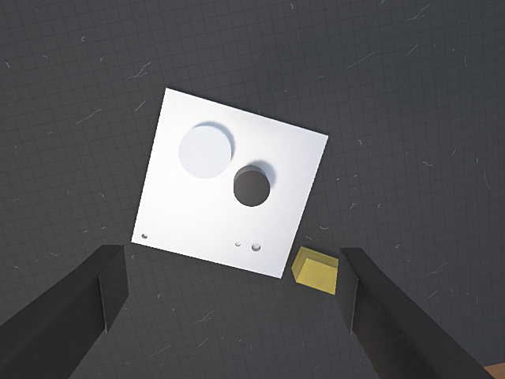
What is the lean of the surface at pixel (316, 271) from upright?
Roughly 90°.

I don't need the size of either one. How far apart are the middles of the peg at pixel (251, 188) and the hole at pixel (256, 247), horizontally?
Roughly 7 centimetres.

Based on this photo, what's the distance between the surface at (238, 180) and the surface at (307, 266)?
Roughly 12 centimetres.

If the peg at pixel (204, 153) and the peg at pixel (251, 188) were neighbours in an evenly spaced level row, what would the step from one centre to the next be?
Roughly 6 centimetres.

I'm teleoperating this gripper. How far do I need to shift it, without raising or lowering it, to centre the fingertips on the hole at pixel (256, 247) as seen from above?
Roughly 9 centimetres.

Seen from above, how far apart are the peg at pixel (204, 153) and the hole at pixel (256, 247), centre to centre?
Roughly 12 centimetres.

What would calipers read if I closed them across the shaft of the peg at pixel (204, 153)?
Roughly 5 centimetres.

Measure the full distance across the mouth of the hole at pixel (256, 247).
Roughly 1 centimetre.

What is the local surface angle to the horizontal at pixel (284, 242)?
Roughly 0°.

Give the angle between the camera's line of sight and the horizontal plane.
Roughly 76°.

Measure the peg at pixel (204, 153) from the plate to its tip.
Roughly 2 centimetres.

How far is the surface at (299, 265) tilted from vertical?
Roughly 1°.

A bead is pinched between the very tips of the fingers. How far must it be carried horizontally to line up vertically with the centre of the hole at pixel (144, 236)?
Roughly 12 centimetres.

